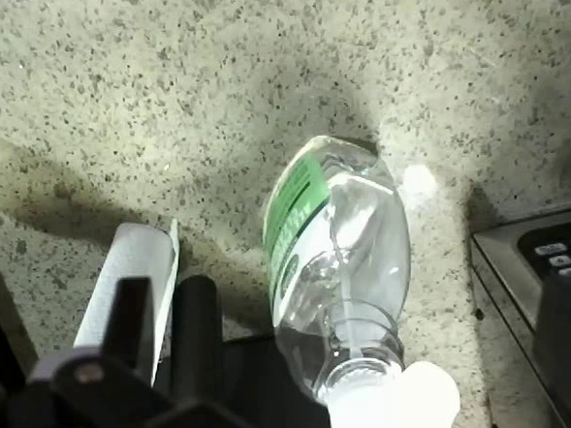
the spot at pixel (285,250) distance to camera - 421 millimeters
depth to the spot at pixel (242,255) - 534 millimeters
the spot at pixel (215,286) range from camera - 498 millimeters
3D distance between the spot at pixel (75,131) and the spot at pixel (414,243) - 260 millimeters
